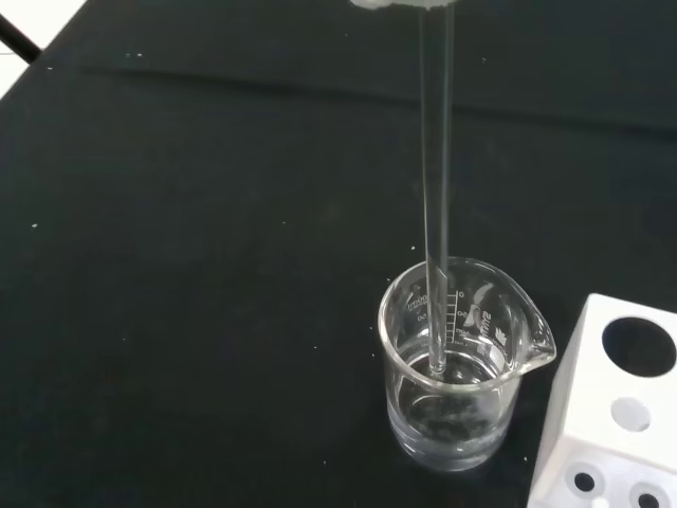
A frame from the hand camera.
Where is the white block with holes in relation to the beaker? The white block is next to the beaker, on its right side.
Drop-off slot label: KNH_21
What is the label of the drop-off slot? The label is KNH_21.
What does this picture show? A clear rod reaches down into a glass beaker on a dark surface, with part of a white block with holes at the lower right.
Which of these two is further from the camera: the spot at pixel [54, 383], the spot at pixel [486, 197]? The spot at pixel [486, 197]
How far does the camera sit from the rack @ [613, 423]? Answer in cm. 26.4 cm
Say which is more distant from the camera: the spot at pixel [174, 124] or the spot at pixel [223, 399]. The spot at pixel [174, 124]
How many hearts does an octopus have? An octopus has three hearts.
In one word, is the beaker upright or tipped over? Upright
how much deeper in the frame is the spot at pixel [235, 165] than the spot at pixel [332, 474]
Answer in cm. 14.2 cm
